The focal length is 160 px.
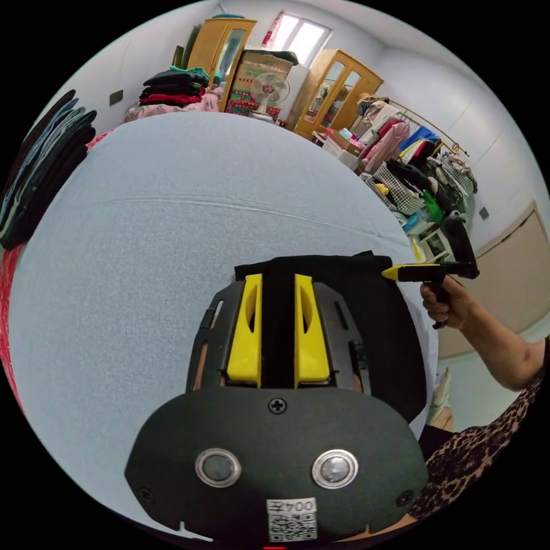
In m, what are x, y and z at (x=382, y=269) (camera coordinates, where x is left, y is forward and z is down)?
(-0.194, 0.263, -0.021)

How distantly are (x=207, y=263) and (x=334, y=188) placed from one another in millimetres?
371

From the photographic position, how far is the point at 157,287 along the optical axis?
14.4 cm

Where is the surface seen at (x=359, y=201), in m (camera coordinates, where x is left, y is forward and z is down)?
(-0.230, 0.393, -0.223)

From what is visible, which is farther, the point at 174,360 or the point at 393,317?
the point at 393,317

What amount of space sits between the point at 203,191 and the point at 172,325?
20.3 cm

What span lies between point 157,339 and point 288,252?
192 millimetres

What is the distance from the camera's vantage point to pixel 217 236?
195 millimetres

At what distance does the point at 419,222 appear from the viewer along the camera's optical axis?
3.577ft

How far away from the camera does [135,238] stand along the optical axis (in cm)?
15.1

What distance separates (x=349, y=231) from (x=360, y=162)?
2.151 m

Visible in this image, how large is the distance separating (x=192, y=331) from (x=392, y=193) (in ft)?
5.002

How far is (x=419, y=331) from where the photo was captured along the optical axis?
11.01 inches

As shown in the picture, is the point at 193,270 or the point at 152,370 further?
the point at 193,270

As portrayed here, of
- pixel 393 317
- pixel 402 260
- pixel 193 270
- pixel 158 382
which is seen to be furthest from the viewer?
pixel 402 260

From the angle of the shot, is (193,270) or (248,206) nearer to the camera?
(193,270)

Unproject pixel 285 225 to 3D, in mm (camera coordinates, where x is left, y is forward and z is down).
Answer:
(-11, 245, -87)

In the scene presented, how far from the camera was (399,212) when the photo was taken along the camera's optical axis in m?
1.038

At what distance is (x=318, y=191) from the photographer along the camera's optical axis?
0.329 m

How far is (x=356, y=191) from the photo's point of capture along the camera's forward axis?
42.4 cm

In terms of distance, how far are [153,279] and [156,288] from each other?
0.040 feet

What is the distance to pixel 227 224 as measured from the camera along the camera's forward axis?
20.7 cm

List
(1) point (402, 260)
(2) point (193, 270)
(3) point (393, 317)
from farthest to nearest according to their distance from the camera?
(1) point (402, 260), (3) point (393, 317), (2) point (193, 270)
